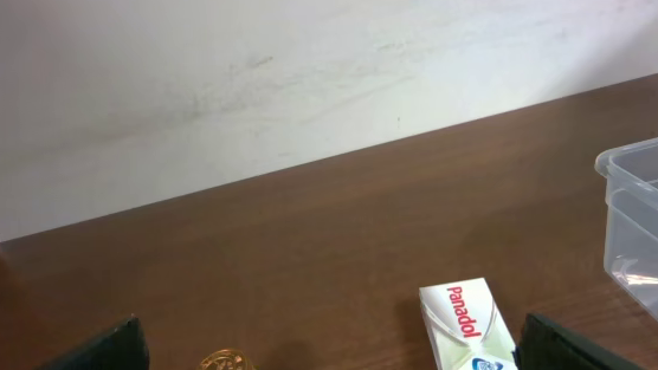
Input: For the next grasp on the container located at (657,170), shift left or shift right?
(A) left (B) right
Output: B
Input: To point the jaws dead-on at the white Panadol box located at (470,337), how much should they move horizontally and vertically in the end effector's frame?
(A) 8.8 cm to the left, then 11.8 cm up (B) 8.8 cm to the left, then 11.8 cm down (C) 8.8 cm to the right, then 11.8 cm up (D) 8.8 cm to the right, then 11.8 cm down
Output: D
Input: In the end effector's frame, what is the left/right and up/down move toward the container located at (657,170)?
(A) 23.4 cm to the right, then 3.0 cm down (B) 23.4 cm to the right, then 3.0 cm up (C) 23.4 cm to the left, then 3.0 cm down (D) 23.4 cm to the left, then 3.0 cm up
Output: A
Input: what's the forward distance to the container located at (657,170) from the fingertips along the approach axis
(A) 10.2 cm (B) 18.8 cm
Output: B
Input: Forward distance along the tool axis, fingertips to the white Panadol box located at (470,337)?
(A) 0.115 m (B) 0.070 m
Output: A
